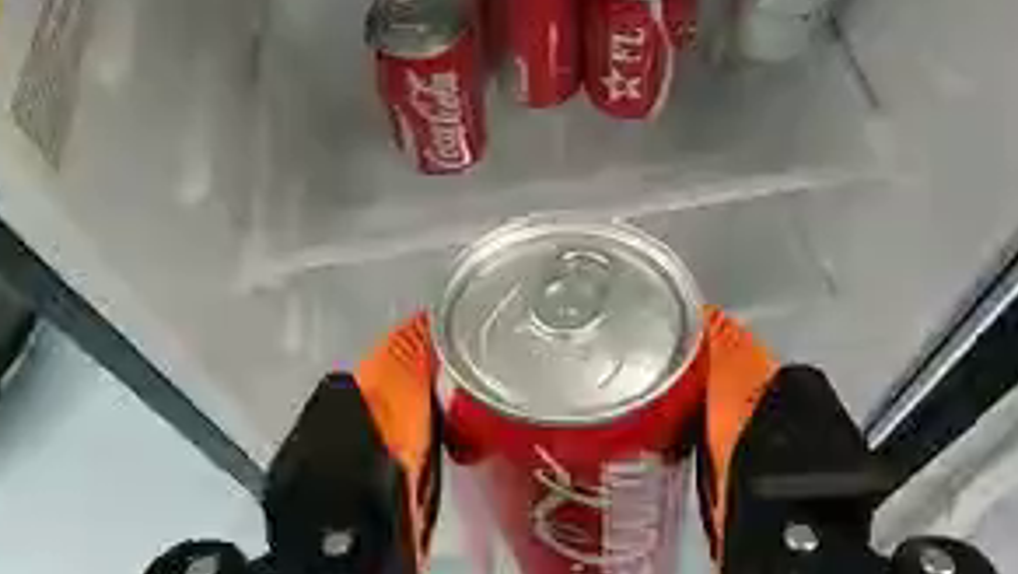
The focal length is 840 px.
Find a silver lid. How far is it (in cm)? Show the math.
Location: (564, 320)
Endpoints: (435, 322), (701, 322)
Size in the image = 701 - 435 = 266 px
Physical size ≈ 5.4 cm
Distance = focal length × physical size / size in the image = 840 × 5.4 / 266 = 17.1 cm
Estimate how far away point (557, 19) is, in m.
0.44
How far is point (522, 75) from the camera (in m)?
0.47
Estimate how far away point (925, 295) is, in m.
0.48
